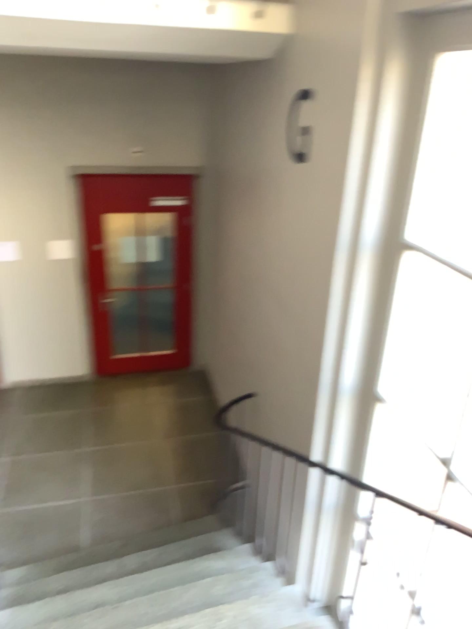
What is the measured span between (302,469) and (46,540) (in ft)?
6.88

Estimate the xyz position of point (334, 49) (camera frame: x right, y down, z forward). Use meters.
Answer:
(0.47, -1.28, 2.57)

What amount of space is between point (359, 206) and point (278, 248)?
1061mm

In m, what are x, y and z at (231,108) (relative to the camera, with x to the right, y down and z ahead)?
(-0.05, -1.77, 4.58)

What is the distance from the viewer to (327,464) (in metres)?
3.21

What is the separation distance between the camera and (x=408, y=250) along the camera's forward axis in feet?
8.36

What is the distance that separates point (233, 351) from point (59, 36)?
9.58ft

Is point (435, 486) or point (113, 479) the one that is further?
point (113, 479)

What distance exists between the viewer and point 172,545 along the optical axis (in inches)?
150

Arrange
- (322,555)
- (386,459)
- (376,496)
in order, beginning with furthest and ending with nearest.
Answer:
(322,555) > (386,459) > (376,496)

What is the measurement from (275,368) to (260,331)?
40cm

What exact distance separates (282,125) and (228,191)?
1.51m

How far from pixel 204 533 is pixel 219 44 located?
3458mm

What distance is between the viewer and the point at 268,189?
3.73m

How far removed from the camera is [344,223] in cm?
265

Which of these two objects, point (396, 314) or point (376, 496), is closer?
point (376, 496)

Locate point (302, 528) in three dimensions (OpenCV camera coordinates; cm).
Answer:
(43, 141, 347)

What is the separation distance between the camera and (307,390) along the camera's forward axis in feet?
10.5

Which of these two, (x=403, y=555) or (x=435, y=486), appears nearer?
(x=435, y=486)

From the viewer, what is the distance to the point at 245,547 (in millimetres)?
3646

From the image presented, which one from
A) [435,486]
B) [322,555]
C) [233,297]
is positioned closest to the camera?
[435,486]

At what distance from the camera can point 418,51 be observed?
2283mm

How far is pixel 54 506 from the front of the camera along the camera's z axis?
4.48 metres
